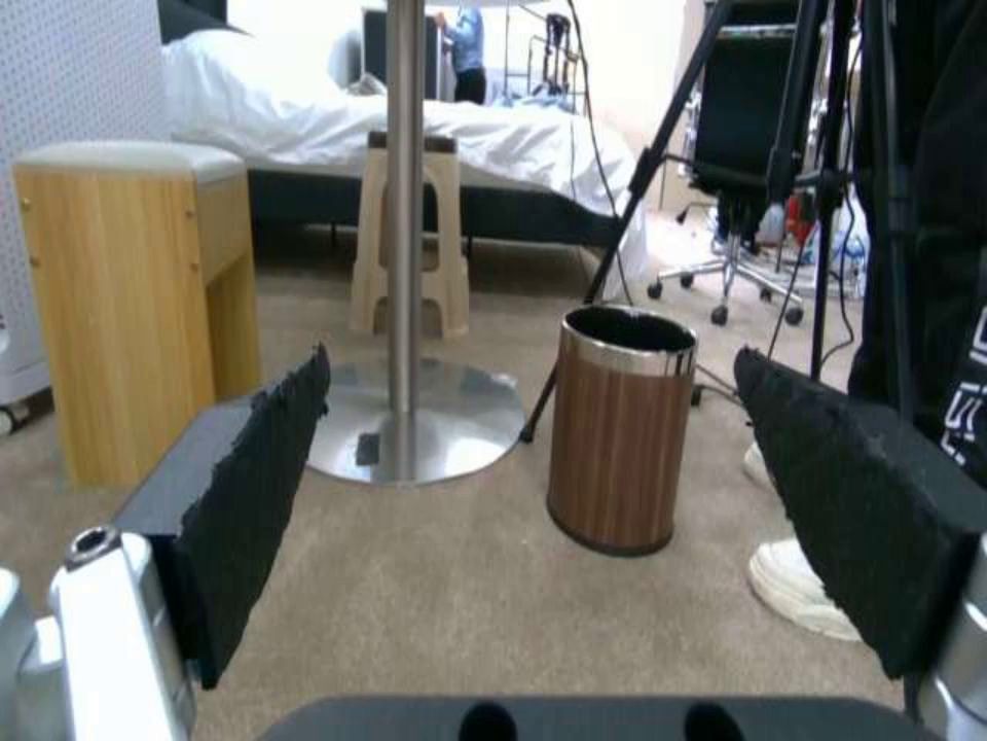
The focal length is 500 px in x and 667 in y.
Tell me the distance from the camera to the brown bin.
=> ~69.6 cm
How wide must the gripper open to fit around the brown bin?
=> ~19.4 cm
